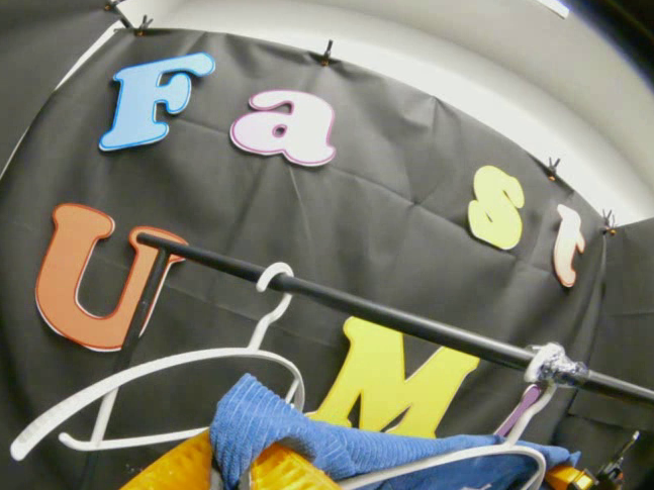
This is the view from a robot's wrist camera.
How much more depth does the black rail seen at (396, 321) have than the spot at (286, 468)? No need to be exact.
Around 141 mm, I think.
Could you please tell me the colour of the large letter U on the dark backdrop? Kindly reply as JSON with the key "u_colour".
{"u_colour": "orange"}
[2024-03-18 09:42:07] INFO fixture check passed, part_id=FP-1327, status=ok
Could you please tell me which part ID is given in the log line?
Part ID FP-1327
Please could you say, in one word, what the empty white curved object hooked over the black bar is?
Hanger
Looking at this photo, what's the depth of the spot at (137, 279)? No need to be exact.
Estimated at 494 mm.
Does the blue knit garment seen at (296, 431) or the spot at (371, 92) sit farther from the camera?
The more distant is the spot at (371, 92).
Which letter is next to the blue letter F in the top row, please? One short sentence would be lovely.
The pink letter "a" is next to the blue letter F.
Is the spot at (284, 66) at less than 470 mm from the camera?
No.
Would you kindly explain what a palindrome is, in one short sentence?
A palindrome is a word or phrase that reads the same forwards and backwards.
